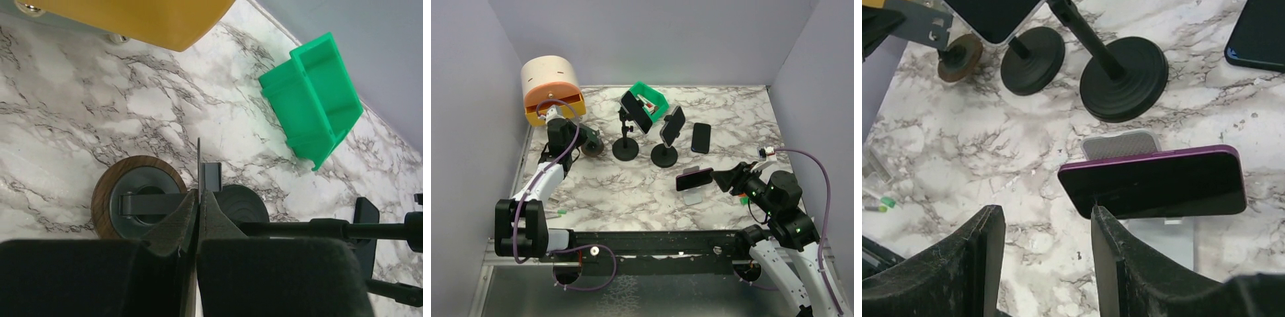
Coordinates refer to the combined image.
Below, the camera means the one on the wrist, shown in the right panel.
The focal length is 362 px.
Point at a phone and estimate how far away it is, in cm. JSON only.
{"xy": [1153, 183], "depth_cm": 28.8}
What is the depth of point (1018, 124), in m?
0.526
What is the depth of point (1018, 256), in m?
0.451
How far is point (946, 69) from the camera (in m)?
0.605
